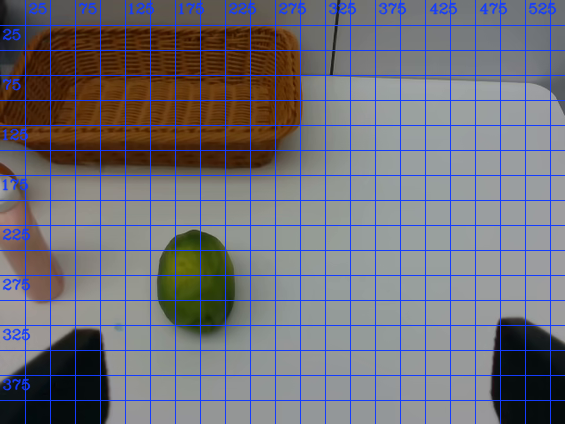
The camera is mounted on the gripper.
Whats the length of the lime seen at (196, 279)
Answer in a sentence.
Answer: At its longest, the lime seen at (196, 279) measures roughly 8.0 cm.
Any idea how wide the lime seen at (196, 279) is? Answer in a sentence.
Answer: The width across the lime seen at (196, 279) works out to 5.6 cm.
